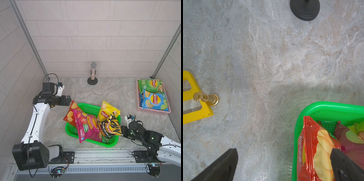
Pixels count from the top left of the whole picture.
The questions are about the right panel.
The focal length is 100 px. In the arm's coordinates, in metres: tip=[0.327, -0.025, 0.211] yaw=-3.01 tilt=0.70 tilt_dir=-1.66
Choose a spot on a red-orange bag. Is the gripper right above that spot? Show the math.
Red-orange bag: at (316, 149)
Spot straight below the gripper: (271, 128)
Error right in the picture ≈ 0.050 m
Error up in the picture ≈ -0.010 m
Picture right, in the arm's axes = (cos(yaw), sin(yaw)) = (cos(-3.01), sin(-3.01)) = (-0.991, -0.131)
Picture up, in the arm's axes = (-sin(yaw), cos(yaw)) = (0.131, -0.991)
Move = error right × picture right + error up × picture up = 0.050 × (-0.991, -0.131) + (-0.010) × (0.131, -0.991) = (-0.051, 0.003) m
Target = tip + move = (0.327, -0.025) + (-0.051, 0.003) = (0.276, -0.022) m
Distance to move = √((-0.051)² + 0.003²) = 0.051 m
Lined up (within 0.02 m)? 0.051 ≥ 0.02, so no
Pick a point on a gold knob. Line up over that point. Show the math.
Gold knob: at (207, 98)
Spot straight below the gripper: (271, 128)
Error right in the picture ≈ -0.152 m
Error up in the picture ≈ 0.071 m
Picture right, in the arm's axes = (cos(yaw), sin(yaw)) = (cos(-3.01), sin(-3.01)) = (-0.991, -0.131)
Picture up, in the arm's axes = (-sin(yaw), cos(yaw)) = (0.131, -0.991)
Move = error right × picture right + error up × picture up = -0.152 × (-0.991, -0.131) + 0.071 × (0.131, -0.991) = (0.160, -0.050) m
Target = tip + move = (0.327, -0.025) + (0.160, -0.050) = (0.487, -0.075) m
Distance to move = √(0.160² + (-0.050)²) = 0.168 m
Already lined up (within 0.02 m)? 0.168 ≥ 0.02, so no
